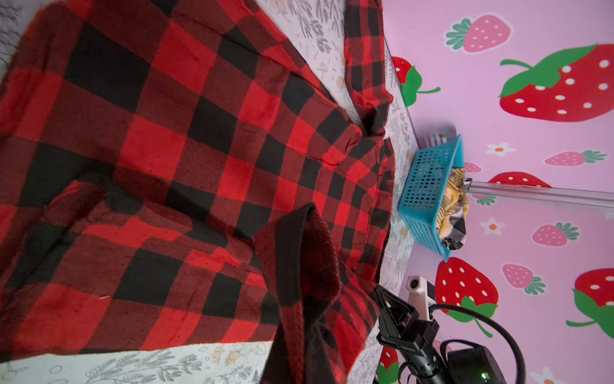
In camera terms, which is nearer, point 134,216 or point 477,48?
point 134,216

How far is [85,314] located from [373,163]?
0.41m

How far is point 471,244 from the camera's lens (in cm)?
71.2

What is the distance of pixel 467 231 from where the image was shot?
28.84 inches

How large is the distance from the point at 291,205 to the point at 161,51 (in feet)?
0.67

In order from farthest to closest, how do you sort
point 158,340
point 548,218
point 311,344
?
point 548,218 > point 158,340 > point 311,344

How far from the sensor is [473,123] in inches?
21.83

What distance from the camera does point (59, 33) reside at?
13.4 centimetres

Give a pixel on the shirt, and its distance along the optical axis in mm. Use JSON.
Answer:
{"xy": [200, 149], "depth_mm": 202}

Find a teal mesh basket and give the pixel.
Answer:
(425, 193)

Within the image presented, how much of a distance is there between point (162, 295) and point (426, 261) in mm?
824

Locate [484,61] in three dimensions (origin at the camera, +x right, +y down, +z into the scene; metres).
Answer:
(0.365, -0.253, 0.422)

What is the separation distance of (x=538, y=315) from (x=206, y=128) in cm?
89.0

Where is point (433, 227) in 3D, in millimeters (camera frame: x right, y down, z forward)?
(317, 61, 504)

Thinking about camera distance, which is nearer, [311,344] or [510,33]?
[311,344]

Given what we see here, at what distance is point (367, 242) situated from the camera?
46.8 centimetres

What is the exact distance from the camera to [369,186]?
437 mm

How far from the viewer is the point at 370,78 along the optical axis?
385 millimetres

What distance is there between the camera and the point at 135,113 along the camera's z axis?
0.17 metres
